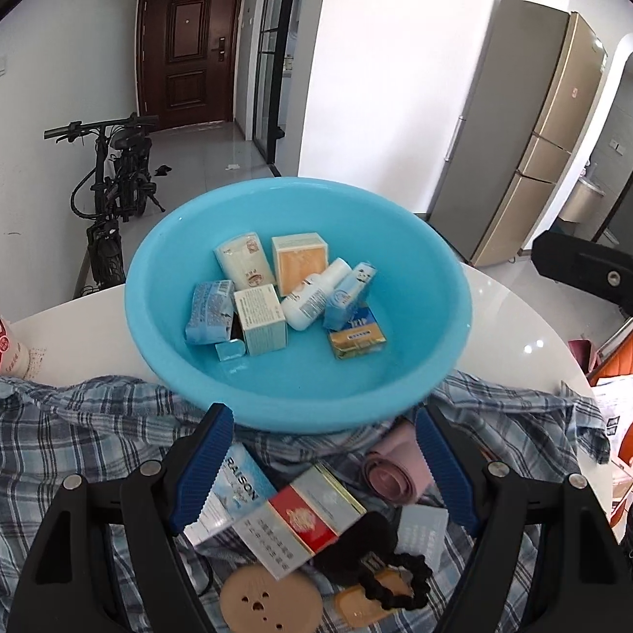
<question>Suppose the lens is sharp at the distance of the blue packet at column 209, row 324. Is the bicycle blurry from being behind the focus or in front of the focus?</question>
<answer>behind the focus</answer>
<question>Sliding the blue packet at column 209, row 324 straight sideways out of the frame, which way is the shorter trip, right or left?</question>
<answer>left</answer>
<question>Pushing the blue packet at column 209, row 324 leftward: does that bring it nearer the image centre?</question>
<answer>no</answer>
